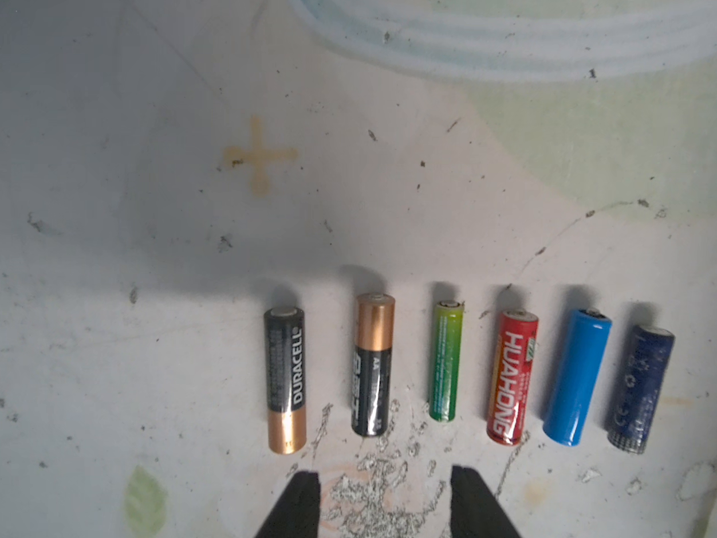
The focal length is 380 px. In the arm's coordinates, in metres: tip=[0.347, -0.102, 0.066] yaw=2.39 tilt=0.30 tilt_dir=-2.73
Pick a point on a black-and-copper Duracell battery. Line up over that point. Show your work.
Black-and-copper Duracell battery: pixel (375, 305)
Going straight down, the gripper lands at: (371, 381)
Gap right in the picture ≈ 0.001 m
Gap up in the picture ≈ 0.025 m
Picture right, in the arm's axes = (cos(yaw), sin(yaw)) = (cos(2.39), sin(2.39)) = (-0.731, 0.683)
Picture up, in the arm's axes = (-sin(yaw), cos(yaw)) = (-0.683, -0.731)
Move = gap right × picture right + gap up × picture up = 0.001 × (-0.731, 0.683) + 0.025 × (-0.683, -0.731) = (-0.018, -0.018) m
Target = tip + move = (0.347, -0.102) + (-0.018, -0.018) = (0.329, -0.120) m
Distance to move = √((-0.018)² + (-0.018)²) = 0.025 m
Already lined up (within 0.02 m)? 0.025 ≥ 0.02, so no
